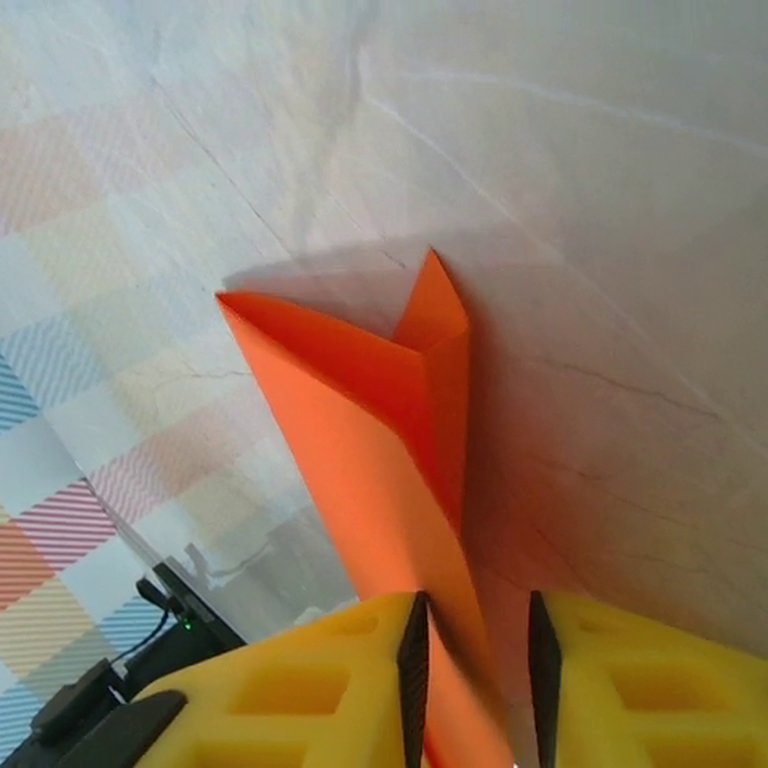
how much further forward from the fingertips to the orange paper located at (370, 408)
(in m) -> The orange paper located at (370, 408) is 0.018 m ahead.
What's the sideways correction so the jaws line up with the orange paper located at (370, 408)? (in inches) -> For the orange paper located at (370, 408): 0.7 in left.
